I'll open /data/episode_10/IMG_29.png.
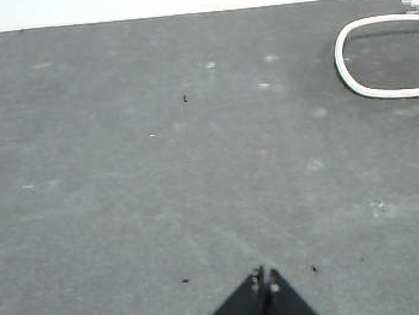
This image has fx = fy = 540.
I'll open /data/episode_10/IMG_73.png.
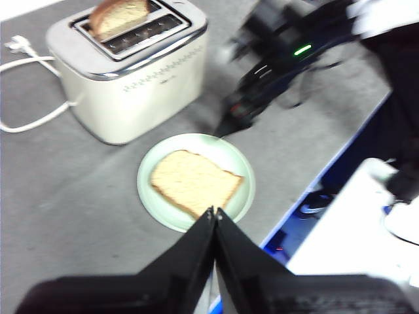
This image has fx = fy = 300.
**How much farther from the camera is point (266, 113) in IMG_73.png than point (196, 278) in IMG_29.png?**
351 mm

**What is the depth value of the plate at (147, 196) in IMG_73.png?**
Around 513 mm

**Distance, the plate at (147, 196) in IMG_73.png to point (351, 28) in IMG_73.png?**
Around 395 mm

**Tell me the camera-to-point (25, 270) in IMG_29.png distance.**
Around 337 mm

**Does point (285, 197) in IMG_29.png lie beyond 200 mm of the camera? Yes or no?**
Yes

